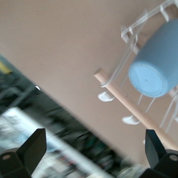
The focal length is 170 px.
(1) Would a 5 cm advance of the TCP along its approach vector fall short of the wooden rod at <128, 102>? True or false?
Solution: True.
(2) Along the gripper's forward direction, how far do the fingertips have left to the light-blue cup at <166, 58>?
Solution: About 2.4 cm along the axis.
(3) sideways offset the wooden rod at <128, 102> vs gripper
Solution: Roughly 3.9 cm right for the wooden rod at <128, 102>.
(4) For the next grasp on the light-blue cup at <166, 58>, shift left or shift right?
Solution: Going by the photo, right.
